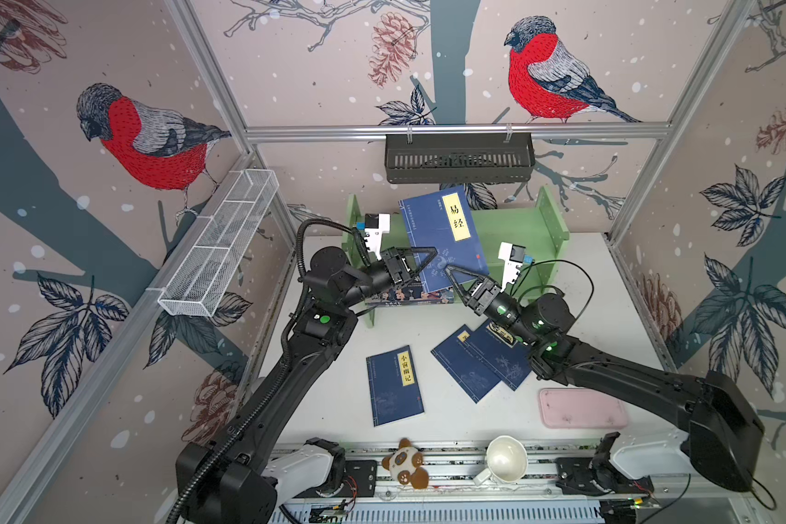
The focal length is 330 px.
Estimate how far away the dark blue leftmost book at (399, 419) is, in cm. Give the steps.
Actual size ≈ 12.6 cm
Endpoints: (374, 427), (424, 411)
Size in pixels = √((424 − 374)² + (427 − 411)²) = 52 px
Depth = focal length × actual size / size in pixels = 330 × 12.6 / 52 = 80.0 cm
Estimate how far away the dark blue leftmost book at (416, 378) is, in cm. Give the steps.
Actual size ≈ 17.9 cm
Endpoints: (408, 344), (424, 411)
Size in pixels = √((424 − 408)² + (411 − 344)²) = 69 px
Depth = focal length × actual size / size in pixels = 330 × 17.9 / 69 = 85.6 cm
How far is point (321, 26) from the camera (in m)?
0.777
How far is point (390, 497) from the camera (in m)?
0.724
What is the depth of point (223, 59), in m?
0.810
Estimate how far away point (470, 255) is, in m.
0.636
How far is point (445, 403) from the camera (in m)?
0.853
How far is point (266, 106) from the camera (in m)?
0.904
